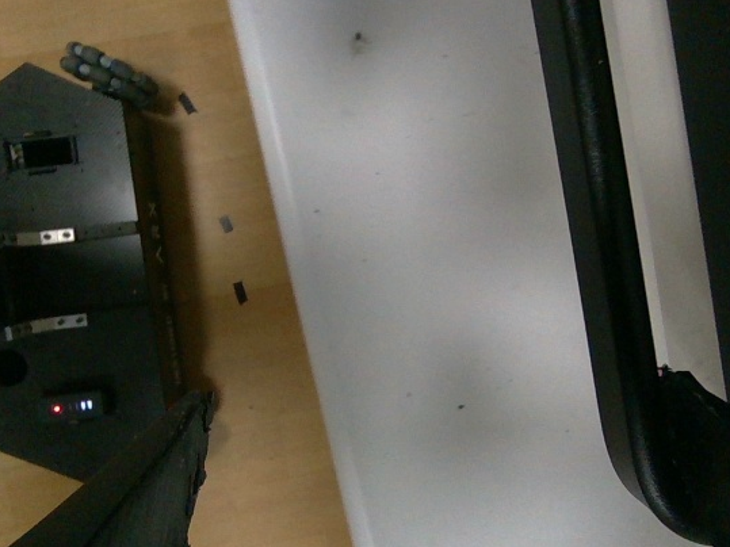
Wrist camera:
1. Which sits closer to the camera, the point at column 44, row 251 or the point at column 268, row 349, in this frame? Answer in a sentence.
The point at column 44, row 251 is in front.
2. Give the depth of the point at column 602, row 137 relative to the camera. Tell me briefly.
Estimated at 8.7 centimeters.
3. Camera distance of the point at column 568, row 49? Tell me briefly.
Looks like 8.8 centimeters.
